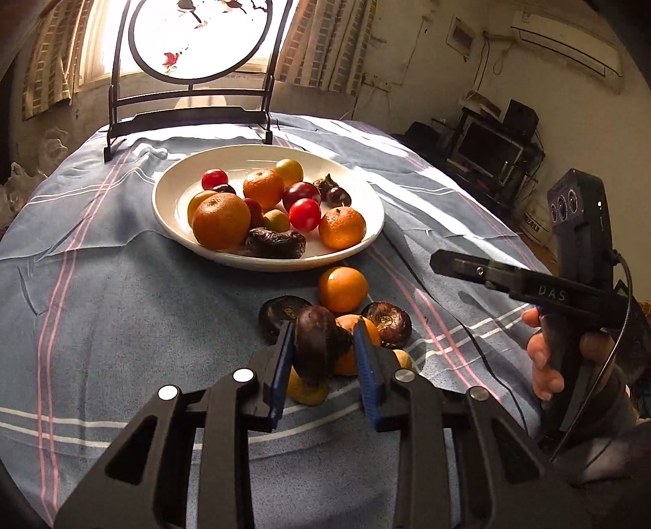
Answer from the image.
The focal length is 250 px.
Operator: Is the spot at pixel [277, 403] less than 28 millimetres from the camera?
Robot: No.
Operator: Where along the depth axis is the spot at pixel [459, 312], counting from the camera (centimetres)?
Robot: 22.2
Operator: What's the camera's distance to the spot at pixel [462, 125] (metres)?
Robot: 1.314
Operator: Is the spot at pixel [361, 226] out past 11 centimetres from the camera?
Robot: Yes.
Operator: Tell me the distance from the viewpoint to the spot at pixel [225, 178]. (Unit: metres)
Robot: 0.256
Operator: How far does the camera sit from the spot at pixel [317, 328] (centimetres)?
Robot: 10.9
